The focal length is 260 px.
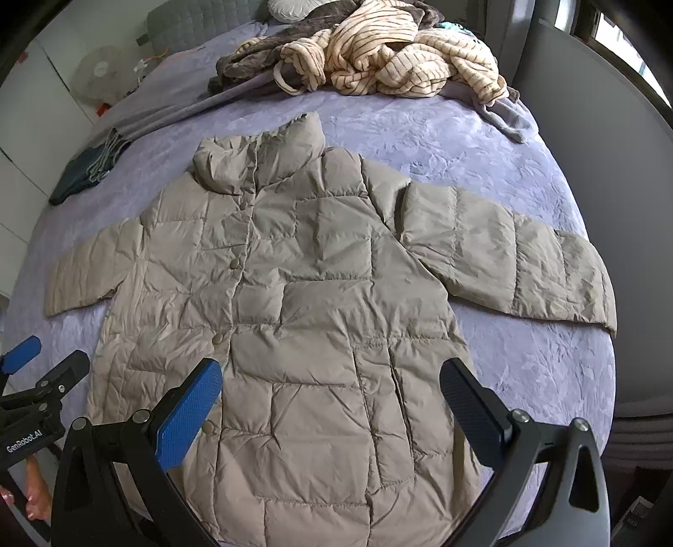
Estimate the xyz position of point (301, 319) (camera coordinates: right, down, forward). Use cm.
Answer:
(-3.3, 3.3, 28.9)

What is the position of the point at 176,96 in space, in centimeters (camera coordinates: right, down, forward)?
(-52.5, -66.3, 58.4)

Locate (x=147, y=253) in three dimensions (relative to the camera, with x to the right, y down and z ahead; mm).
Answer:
(-317, -63, 366)

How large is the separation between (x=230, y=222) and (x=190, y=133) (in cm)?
36.2

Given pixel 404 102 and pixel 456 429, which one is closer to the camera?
pixel 456 429

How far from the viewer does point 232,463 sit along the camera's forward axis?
22.6 cm

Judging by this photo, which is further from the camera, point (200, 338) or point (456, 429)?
point (200, 338)

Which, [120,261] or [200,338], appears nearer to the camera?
[200,338]

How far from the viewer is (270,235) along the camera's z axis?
1.143 feet

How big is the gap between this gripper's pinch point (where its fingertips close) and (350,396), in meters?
0.14

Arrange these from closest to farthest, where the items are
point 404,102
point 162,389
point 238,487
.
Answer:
point 238,487 < point 162,389 < point 404,102

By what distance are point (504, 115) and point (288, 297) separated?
569 mm

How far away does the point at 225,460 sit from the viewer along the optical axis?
22.7cm

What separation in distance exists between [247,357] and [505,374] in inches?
11.83

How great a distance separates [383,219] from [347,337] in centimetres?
15.8

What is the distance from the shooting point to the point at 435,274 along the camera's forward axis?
29.2 cm

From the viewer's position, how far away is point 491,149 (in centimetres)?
35.4

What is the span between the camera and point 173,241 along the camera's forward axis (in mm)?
368

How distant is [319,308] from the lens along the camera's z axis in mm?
293

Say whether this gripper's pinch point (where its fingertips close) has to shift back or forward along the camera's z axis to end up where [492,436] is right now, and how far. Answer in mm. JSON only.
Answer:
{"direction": "back", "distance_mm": 68}

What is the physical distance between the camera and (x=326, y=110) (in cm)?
45.3

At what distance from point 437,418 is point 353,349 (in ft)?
0.39

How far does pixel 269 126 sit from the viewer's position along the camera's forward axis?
44.8 cm

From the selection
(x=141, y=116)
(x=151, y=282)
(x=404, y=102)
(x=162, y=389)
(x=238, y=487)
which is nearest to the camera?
(x=238, y=487)

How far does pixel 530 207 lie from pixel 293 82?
554 millimetres

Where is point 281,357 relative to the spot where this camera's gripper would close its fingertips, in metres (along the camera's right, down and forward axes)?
(-0.055, 0.037, 0.144)

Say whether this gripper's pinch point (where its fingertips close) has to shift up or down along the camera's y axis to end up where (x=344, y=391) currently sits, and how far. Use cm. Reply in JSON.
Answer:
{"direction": "down", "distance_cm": 6.8}
